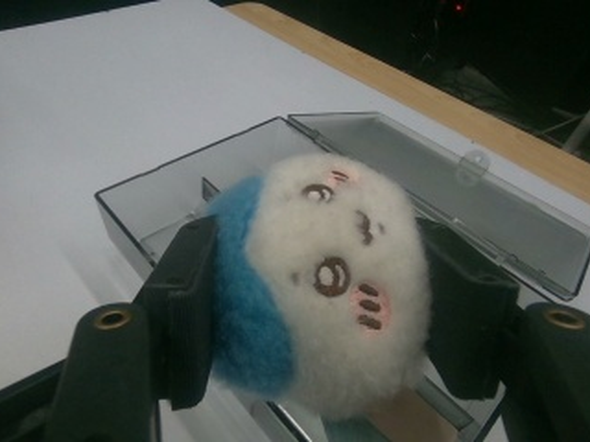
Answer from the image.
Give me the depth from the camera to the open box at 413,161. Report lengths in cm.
31.7cm

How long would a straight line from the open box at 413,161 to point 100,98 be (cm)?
26.1cm

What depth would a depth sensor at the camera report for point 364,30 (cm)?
163.7cm

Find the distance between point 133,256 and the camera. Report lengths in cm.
18.6cm

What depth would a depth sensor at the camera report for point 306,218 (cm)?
7.5cm

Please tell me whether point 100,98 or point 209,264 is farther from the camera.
Point 100,98

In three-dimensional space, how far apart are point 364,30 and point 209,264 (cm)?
177.4cm

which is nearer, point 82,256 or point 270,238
Point 270,238

